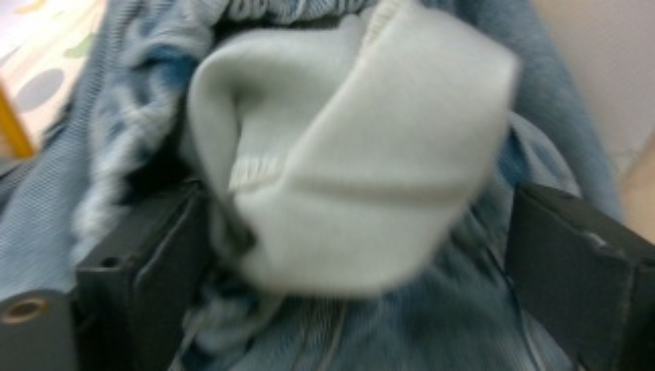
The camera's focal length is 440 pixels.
Question: Using depth, how far is the spot at pixel (560, 292) from the blue denim garment at pixel (380, 361)? Give it in cm. No need to be exact. Reply in plain English.
Answer: My estimate is 5 cm.

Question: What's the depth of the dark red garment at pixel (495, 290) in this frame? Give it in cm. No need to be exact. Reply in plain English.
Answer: I don't see any dark red garment in this image.

Question: Camera-to-spot at pixel (144, 59) range? Give it in cm. No need to be exact. Reply in plain English.
Answer: 8 cm, roughly.

Question: How far off is the spot at pixel (122, 311) from whoever took this picture? Give it in cm. No need to be exact. Reply in plain English.
Answer: About 6 cm.

